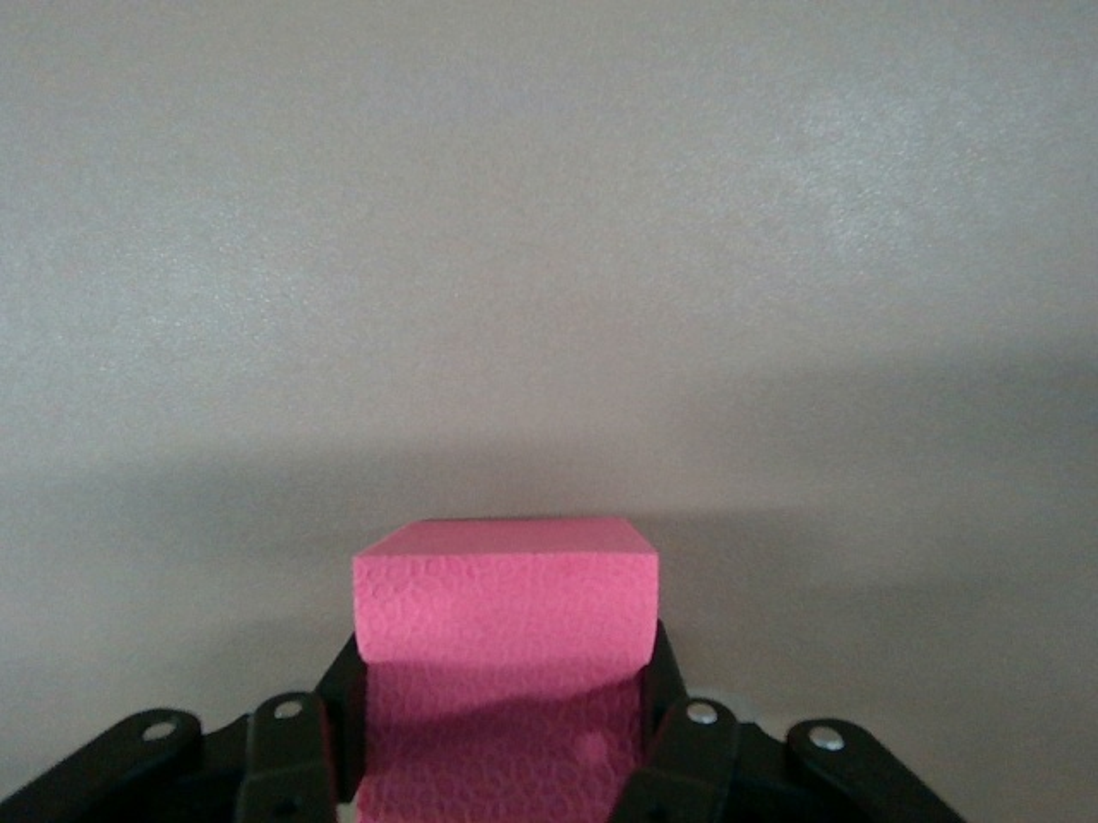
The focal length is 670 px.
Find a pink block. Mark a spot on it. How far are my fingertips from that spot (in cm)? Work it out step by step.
Where the fingertips would meet: at (512, 670), depth ≈ 16.4 cm
Pink block: at (505, 633), depth ≈ 13.1 cm
Ahead = object depth - fingertip depth = 13.1 - 16.4 = -3.3 cm
Right of the fingertips ≈ 0.1 cm
Down from the fingertips ≈ -2.0 cm
Distance = sqrt(ahead^2 + right^2 + down^2) = sqrt((-3.3)^2 + 0.1^2 + (-2.0)^2) = 3.9 cm
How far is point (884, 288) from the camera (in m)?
0.175
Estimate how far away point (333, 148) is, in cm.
17.9
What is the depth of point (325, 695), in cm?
12.1
